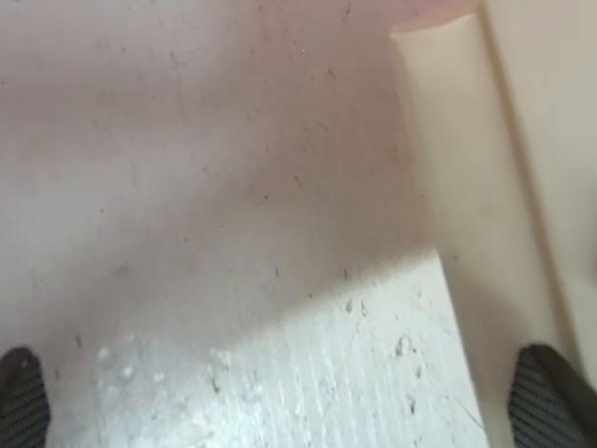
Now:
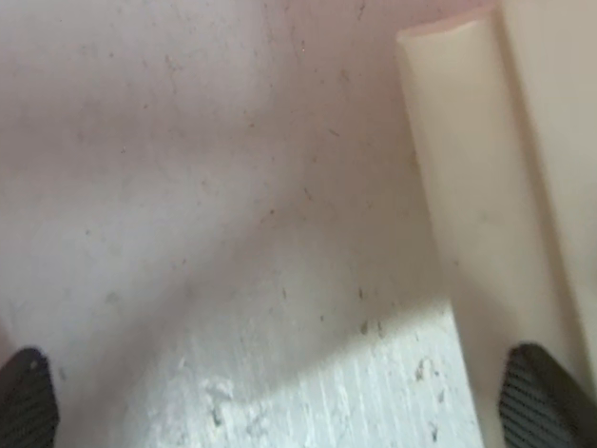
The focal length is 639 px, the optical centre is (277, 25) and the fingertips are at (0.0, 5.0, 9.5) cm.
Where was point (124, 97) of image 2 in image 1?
[134, 89]
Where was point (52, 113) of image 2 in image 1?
[71, 102]
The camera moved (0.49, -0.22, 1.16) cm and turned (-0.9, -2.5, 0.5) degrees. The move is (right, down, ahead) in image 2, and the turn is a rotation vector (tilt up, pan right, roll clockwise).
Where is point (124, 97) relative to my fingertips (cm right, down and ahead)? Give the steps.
Match in image 1: (134, 89)
Lens distortion: small
Corrected for the turn = (134, 89) rotated by (0.9, 2.5, -0.5) degrees = (164, 79)
Shift in x = 164 - 124 = 40 px
Pixels from centre = 164 - 277 = -113 px
Depth = (focal length * move right - pixels from centre * move ahead) / shift = (639 * 0.49 - (-113) * 1.16) / 40 = (313.11 - (-131.08)) / 40 = 444.19 / 40 = 11.1 cm
Right of the camera = (x - centre x) * depth / focal length = (124 - 277) * 11.1 / 639 = -2.7 cm
Down from the camera = (y - centre y) * depth / focal length = (97 - 25) * 11.1 / 639 = 1.3 cm
Offset = (right, down, depth) - fingertips = (-2.7, 1.3, 11.1) - (0.0, 5.0, 9.5) = (-2.7, -3.7, 1.6) cm
Between the fingers? no
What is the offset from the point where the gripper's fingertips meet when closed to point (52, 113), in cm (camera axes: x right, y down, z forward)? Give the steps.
Match in image 1: (71, 102)
Lens distortion: small
Corrected for the turn = (71, 102) rotated by (0.9, 2.5, -0.5) degrees = (102, 93)
Shift in x = 102 - 52 = 50 px
Pixels from centre = 102 - 277 = -175 px
Depth = (focal length * move right - pixels from centre * move ahead) / shift = (639 * 0.49 - (-175) * 1.16) / 50 = (313.11 - (-203)) / 50 = 516.11 / 50 = 10.3 cm
Right of the camera = (x - centre x) * depth / focal length = (52 - 277) * 10.3 / 639 = -3.6 cm
Down from the camera = (y - centre y) * depth / focal length = (113 - 25) * 10.3 / 639 = 1.4 cm
Offset = (right, down, depth) - fingertips = (-3.6, 1.4, 10.3) - (0.0, 5.0, 9.5) = (-3.6, -3.6, 0.8) cm
Between the fingers? no
